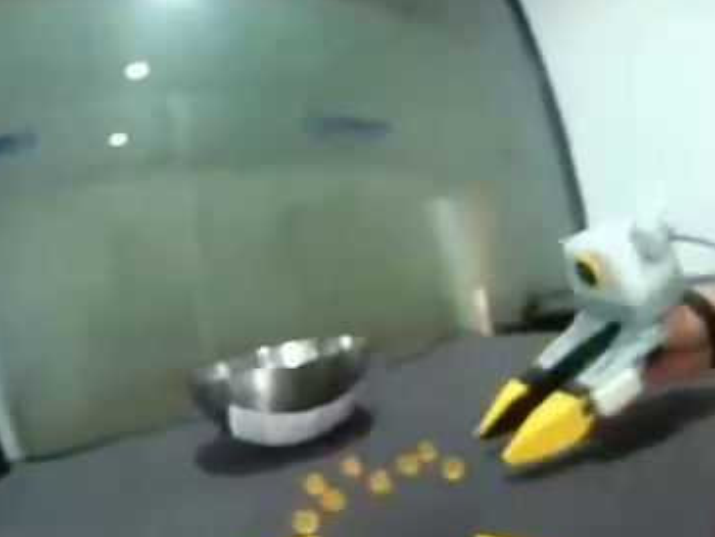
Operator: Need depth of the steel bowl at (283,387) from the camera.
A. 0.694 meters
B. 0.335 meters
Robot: B
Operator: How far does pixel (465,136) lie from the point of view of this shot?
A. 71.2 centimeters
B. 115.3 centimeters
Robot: B
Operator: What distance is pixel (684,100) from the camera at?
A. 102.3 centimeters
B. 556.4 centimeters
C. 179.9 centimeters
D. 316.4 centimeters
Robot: A
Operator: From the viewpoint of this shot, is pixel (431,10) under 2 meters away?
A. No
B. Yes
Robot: B
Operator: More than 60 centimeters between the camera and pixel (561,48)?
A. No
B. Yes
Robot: B
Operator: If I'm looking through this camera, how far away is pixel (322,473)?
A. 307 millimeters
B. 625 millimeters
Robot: A
